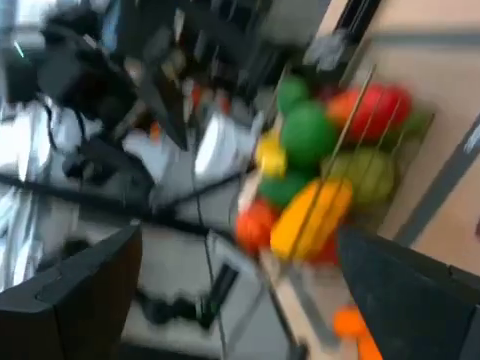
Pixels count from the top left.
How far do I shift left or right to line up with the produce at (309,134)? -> Right 105 millimeters
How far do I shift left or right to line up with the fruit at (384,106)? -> Right 181 millimeters
